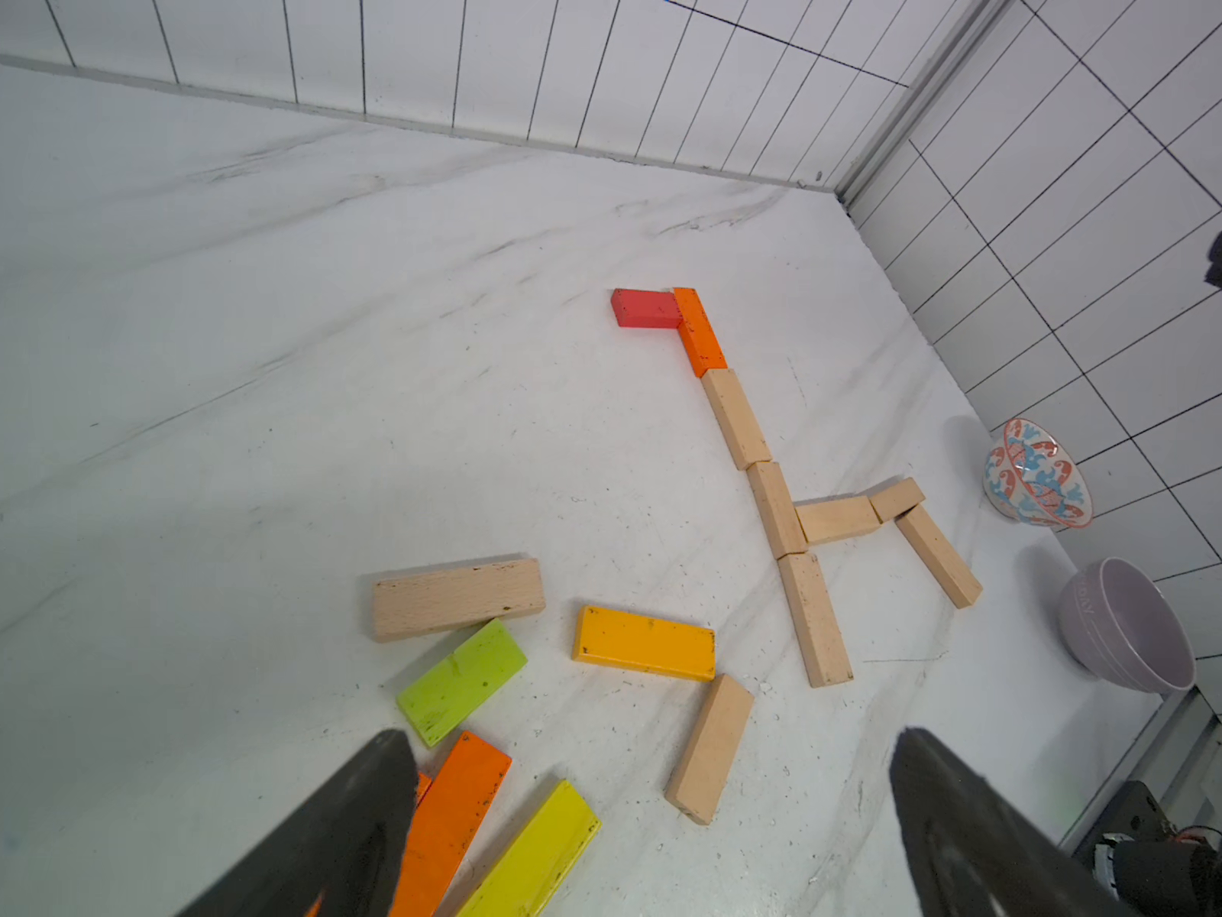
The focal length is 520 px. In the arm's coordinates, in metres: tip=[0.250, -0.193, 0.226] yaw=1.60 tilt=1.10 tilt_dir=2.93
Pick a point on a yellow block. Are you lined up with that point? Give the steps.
Yellow block: pixel (627, 641)
Where the gripper would land if it went straight down: (466, 791)
Offset right in the picture ≈ 0.081 m
Offset up in the picture ≈ 0.074 m
Picture right, in the arm's axes = (cos(yaw), sin(yaw)) = (cos(1.60), sin(1.60)) = (-0.029, 1.000)
Picture up, in the arm's axes = (-sin(yaw), cos(yaw)) = (-1.000, -0.029)
Move = offset right * picture right + offset up * picture up = 0.081 * (-0.029, 1.000) + 0.074 * (-1.000, -0.029) = (-0.076, 0.079) m
Target = tip + move = (0.250, -0.193) + (-0.076, 0.079) = (0.174, -0.114) m
Distance to move = sqrt((-0.076)^2 + 0.079^2) = 0.110 m
Lined up (within 0.02 m)? 0.110 >= 0.02, so no
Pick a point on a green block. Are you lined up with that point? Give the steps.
Green block: pixel (449, 692)
Where the gripper would land if it went straight down: (466, 791)
Offset right in the picture ≈ -0.016 m
Offset up in the picture ≈ 0.039 m
Picture right, in the arm's axes = (cos(yaw), sin(yaw)) = (cos(1.60), sin(1.60)) = (-0.029, 1.000)
Picture up, in the arm's axes = (-sin(yaw), cos(yaw)) = (-1.000, -0.029)
Move = offset right * picture right + offset up * picture up = -0.016 * (-0.029, 1.000) + 0.039 * (-1.000, -0.029) = (-0.039, -0.017) m
Target = tip + move = (0.250, -0.193) + (-0.039, -0.017) = (0.211, -0.210) m
Distance to move = sqrt((-0.039)^2 + (-0.017)^2) = 0.043 m
Lined up (within 0.02 m)? 0.043 >= 0.02, so no
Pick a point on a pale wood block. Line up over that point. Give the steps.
Pale wood block: pixel (693, 791)
Where the gripper would land if it went straight down: (466, 791)
Offset right in the picture ≈ 0.123 m
Offset up in the picture ≈ 0.001 m
Picture right, in the arm's axes = (cos(yaw), sin(yaw)) = (cos(1.60), sin(1.60)) = (-0.029, 1.000)
Picture up, in the arm's axes = (-sin(yaw), cos(yaw)) = (-1.000, -0.029)
Move = offset right * picture right + offset up * picture up = 0.123 * (-0.029, 1.000) + 0.001 * (-1.000, -0.029) = (-0.005, 0.123) m
Target = tip + move = (0.250, -0.193) + (-0.005, 0.123) = (0.245, -0.070) m
Distance to move = sqrt((-0.005)^2 + 0.123^2) = 0.123 m
Lined up before the move (within 0.02 m)? 0.123 >= 0.02, so no
